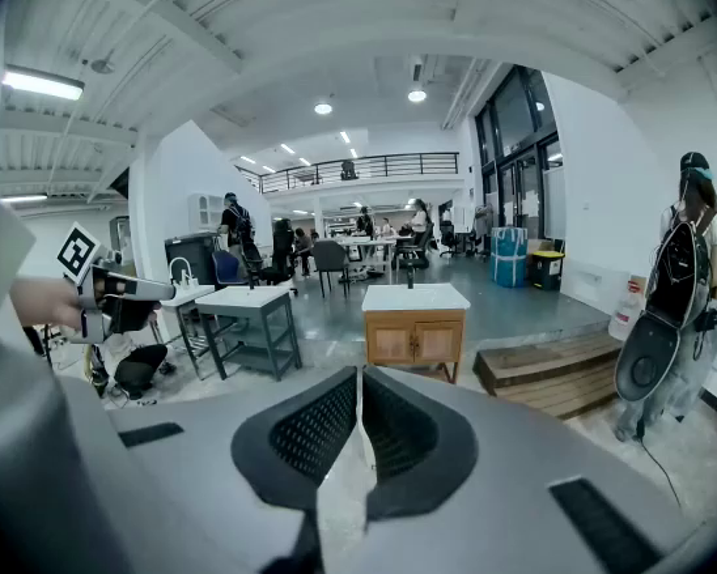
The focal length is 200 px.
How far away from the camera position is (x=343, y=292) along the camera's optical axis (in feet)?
9.849

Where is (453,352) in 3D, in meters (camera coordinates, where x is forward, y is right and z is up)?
(1.086, 0.560, -0.394)

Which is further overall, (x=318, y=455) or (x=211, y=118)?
(x=211, y=118)

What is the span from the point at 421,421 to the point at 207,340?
1.932 meters

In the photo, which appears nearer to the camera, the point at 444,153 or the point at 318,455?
the point at 318,455

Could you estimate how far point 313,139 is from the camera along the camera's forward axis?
578.3cm

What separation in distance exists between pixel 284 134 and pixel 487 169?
6423 millimetres

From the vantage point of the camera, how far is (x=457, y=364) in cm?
110.9

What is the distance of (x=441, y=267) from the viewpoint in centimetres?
429.3

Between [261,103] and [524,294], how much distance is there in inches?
312.58

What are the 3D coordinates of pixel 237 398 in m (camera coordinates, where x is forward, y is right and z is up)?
(0.067, -0.048, -0.045)

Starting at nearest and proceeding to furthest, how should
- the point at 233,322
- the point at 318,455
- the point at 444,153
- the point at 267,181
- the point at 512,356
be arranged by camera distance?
the point at 318,455 → the point at 512,356 → the point at 233,322 → the point at 444,153 → the point at 267,181

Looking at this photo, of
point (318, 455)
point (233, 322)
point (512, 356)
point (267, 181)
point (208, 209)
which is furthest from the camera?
point (267, 181)

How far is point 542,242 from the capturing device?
2557mm

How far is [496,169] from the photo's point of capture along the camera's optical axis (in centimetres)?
389.7

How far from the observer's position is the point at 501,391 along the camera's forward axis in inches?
43.53

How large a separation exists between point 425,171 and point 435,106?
2.244 metres

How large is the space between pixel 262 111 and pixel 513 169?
24.221 feet

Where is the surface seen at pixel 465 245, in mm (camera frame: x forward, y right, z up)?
(5618, 3317, 1278)

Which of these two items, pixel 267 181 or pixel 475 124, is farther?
pixel 267 181

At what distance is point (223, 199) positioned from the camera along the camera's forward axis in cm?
355.2

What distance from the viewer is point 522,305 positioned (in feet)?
6.271

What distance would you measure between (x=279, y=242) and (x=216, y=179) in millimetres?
2800
